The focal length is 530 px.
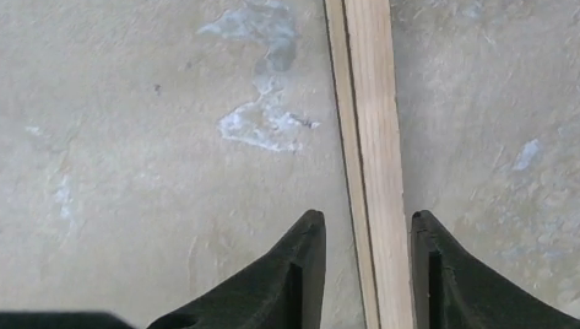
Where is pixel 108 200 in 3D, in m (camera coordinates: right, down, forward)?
(-0.069, 0.014, 0.219)

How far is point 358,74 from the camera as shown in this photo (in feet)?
0.62

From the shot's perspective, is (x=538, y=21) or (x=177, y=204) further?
(x=177, y=204)

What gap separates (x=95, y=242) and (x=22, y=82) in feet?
0.22

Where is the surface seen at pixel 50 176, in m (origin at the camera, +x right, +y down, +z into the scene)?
(-0.087, 0.004, 0.213)

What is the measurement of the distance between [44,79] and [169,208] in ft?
0.21

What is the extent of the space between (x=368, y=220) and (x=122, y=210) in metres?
0.10

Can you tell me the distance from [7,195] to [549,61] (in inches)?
8.48

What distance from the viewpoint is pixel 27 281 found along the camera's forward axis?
0.769 feet

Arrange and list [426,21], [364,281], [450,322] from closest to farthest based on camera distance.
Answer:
[450,322] < [426,21] < [364,281]

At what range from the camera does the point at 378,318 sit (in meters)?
0.25

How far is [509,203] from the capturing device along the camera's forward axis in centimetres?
23.1

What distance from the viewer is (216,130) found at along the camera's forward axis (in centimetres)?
20.8

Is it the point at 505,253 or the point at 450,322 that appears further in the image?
the point at 505,253

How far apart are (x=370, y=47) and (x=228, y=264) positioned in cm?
11.3

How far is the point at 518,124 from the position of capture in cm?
21.3

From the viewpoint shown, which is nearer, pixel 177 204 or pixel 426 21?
pixel 426 21

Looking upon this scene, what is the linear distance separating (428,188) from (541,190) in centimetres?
5.5

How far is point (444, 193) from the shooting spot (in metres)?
0.23

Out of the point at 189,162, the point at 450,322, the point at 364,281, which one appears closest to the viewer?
the point at 450,322

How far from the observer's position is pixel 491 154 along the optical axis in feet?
0.72

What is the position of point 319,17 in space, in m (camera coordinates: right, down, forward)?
(0.011, -0.052, 0.190)

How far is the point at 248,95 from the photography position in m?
0.20
